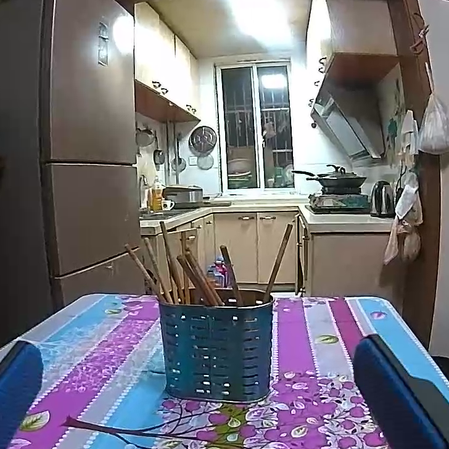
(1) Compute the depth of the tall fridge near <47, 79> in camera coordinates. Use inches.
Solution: 40.3 inches
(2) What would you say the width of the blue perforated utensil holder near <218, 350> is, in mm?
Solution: 143 millimeters
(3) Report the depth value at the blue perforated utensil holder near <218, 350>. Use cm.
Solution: 46.5 centimeters
